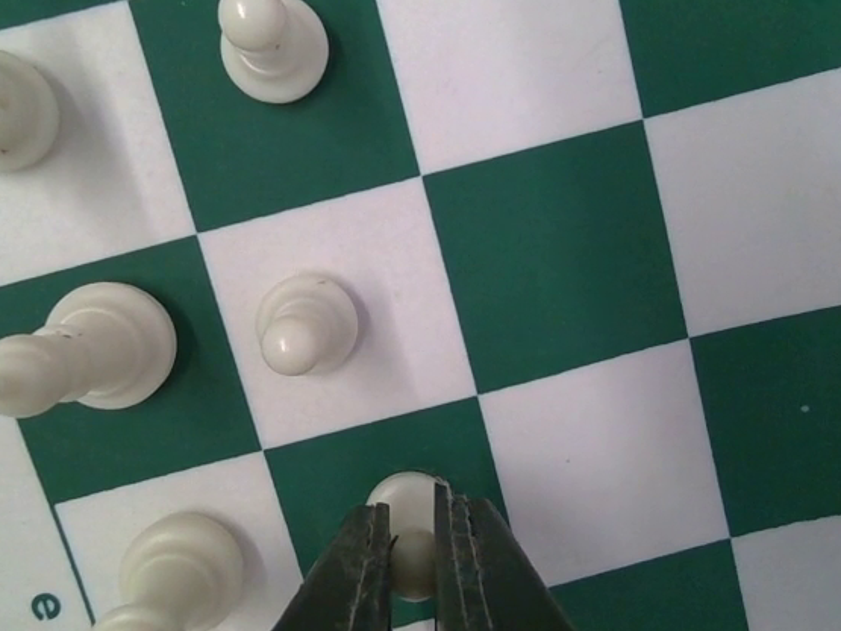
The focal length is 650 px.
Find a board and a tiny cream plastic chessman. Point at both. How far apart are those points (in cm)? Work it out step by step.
Board: pixel (655, 166), depth ≈ 10.5 cm
Tiny cream plastic chessman: pixel (182, 561), depth ≈ 10.0 cm
Gap in the image plane ≈ 9.7 cm
Depth gap = 10.5 − 10.0 = 0.5 cm
Distance = √(gap in the image plane² + depth gap²) = √(9.7² + 0.5²) = 9.7 cm
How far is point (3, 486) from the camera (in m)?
0.107
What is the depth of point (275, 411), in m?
0.107
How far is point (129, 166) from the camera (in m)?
0.102
